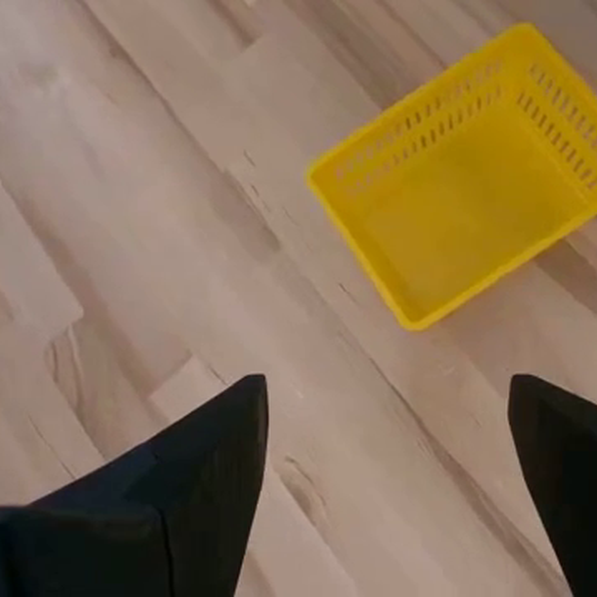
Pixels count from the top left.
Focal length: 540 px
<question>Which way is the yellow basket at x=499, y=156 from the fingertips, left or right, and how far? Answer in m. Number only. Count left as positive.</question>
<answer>-0.088</answer>
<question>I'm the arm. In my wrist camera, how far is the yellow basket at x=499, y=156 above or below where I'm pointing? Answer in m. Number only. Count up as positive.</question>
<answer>0.023</answer>
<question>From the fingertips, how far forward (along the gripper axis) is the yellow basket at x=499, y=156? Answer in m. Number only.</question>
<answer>0.260</answer>
